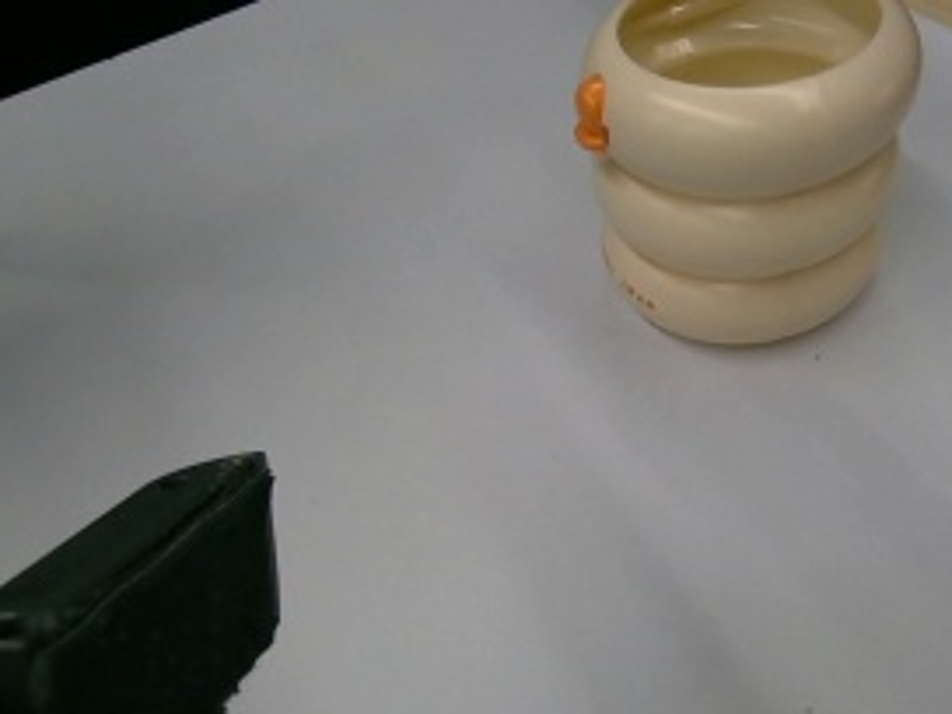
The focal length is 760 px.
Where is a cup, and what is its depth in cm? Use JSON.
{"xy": [747, 159], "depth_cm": 21.0}
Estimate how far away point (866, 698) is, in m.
0.20
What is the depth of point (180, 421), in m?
0.30
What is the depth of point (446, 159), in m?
0.38
